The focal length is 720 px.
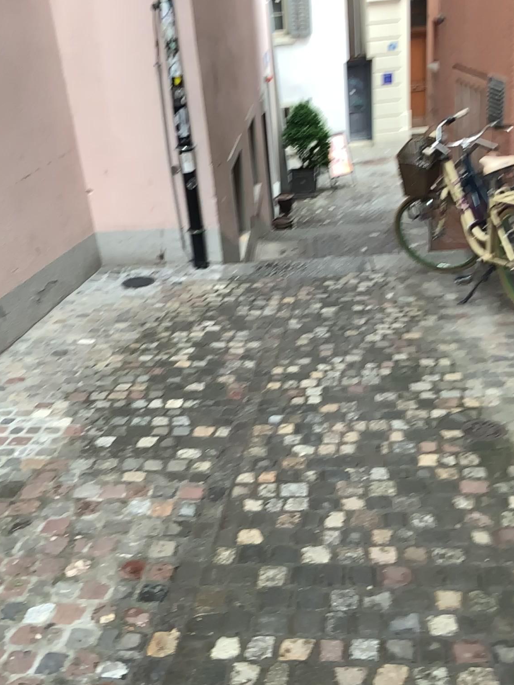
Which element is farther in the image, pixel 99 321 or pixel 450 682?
pixel 99 321

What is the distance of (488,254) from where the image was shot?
4496 mm

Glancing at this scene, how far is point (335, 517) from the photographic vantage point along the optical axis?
106 inches

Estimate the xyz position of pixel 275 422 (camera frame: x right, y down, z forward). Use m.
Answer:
(0.09, 0.38, 3.43)

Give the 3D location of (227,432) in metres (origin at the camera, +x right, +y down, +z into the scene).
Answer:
(-0.14, 0.42, 3.38)

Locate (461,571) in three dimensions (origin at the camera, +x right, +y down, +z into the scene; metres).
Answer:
(0.65, 0.73, 2.33)

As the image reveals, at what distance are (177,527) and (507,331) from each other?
8.00 feet

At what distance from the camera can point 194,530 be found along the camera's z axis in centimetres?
269

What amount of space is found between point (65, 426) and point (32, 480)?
47 centimetres

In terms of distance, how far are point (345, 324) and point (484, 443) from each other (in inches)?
66.4

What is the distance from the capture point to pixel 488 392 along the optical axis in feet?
11.4

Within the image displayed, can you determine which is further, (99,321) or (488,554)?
(99,321)

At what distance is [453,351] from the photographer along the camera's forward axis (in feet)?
13.1

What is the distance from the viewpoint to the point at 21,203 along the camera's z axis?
4754mm

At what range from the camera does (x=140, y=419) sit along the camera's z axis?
356 cm

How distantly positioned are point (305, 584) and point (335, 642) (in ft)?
0.89

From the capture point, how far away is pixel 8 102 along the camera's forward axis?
4.64 metres

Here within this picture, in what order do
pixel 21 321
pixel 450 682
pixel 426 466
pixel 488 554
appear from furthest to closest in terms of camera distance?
1. pixel 21 321
2. pixel 426 466
3. pixel 488 554
4. pixel 450 682

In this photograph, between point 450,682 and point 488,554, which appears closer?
point 450,682

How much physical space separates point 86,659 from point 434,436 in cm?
171

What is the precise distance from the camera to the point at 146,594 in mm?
2377

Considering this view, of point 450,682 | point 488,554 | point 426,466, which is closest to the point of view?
point 450,682

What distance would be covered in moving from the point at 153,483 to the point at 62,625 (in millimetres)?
811
